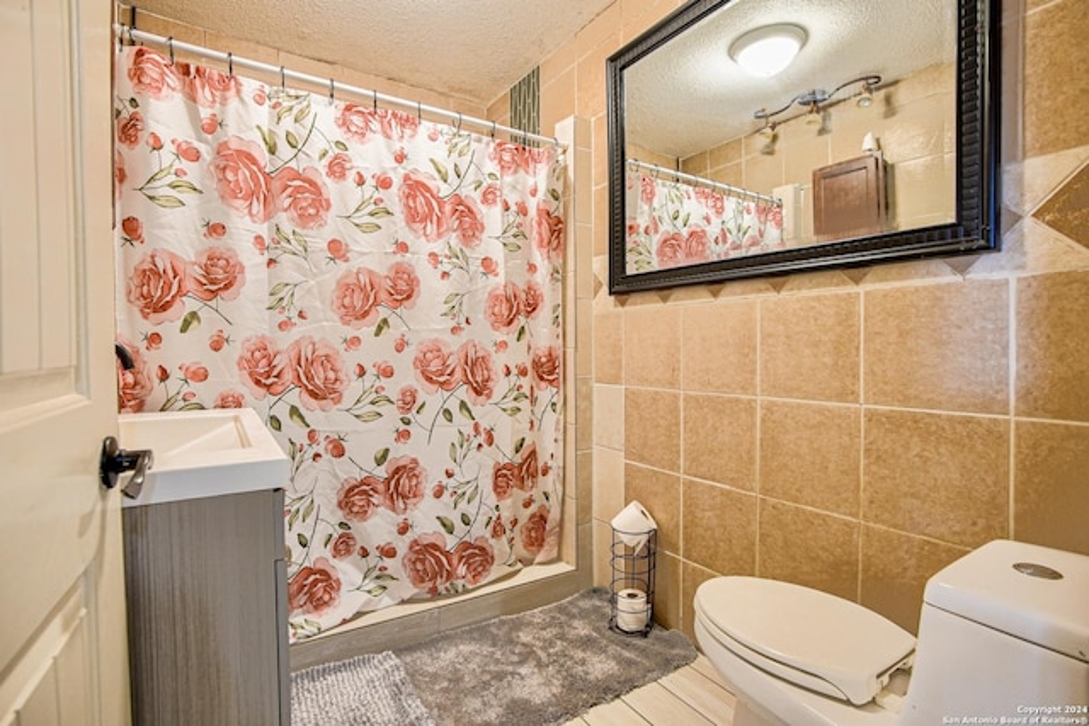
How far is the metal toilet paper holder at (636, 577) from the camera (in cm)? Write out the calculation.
Opposite edges: (633, 536), (632, 634)
Actual size ~ 33.9 cm
Apparent size = sqrt((633 - 632)**2 + (634 - 536)**2) = 98 px
Focal length ~ 500 px
Depth = focal length * actual size / apparent size = 500 * 33.9 / 98 = 173.0 cm
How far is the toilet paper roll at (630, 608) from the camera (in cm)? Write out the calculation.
Opposite edges: (632, 588), (632, 633)
Actual size ~ 14.9 cm
Apparent size = 633 - 588 = 45 px
Depth = focal length * actual size / apparent size = 500 * 14.9 / 45 = 165.6 cm
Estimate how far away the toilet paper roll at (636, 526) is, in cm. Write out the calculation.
Opposite edges: (617, 541), (648, 510)
Actual size ~ 14.4 cm
Apparent size = sqrt((648 - 617)**2 + (541 - 510)**2) = 44 px
Depth = focal length * actual size / apparent size = 500 * 14.4 / 44 = 163.6 cm
